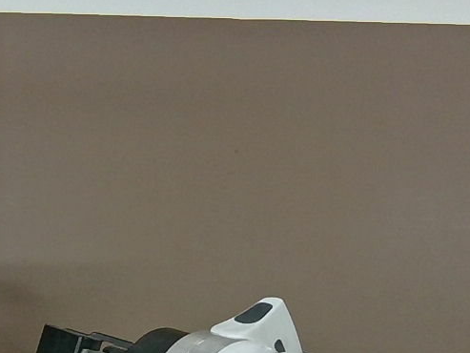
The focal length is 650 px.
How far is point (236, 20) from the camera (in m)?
0.93
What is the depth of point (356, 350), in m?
0.87
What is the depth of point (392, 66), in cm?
93.1
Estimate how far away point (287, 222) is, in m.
0.89
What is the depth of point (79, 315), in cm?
87.0
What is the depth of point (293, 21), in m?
0.93
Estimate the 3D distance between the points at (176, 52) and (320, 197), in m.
0.29
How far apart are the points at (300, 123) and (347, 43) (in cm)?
13.5
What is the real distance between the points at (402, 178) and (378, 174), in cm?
3.3
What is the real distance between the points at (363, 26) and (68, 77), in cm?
42.7
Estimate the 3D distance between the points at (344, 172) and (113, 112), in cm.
33.5
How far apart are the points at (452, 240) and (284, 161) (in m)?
0.26
